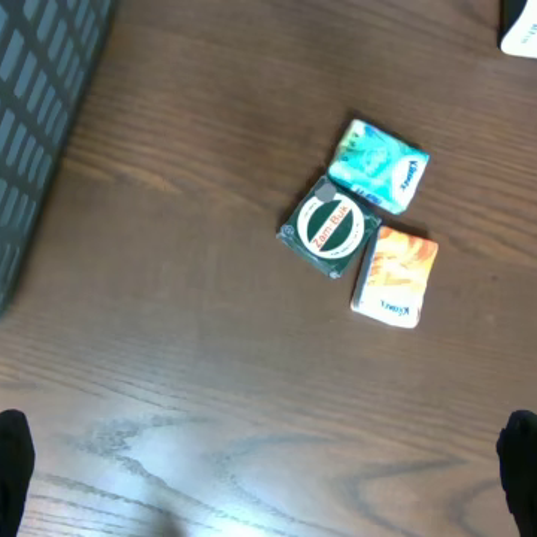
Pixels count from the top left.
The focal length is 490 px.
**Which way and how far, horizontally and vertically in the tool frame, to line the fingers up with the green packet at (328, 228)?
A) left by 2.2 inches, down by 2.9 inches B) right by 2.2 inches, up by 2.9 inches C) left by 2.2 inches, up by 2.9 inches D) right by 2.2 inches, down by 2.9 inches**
D) right by 2.2 inches, down by 2.9 inches

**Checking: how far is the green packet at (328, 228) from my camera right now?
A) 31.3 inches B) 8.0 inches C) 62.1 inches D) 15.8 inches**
D) 15.8 inches

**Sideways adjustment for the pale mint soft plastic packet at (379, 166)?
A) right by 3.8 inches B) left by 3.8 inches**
A) right by 3.8 inches

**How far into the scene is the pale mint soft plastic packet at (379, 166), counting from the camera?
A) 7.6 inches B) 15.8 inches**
B) 15.8 inches

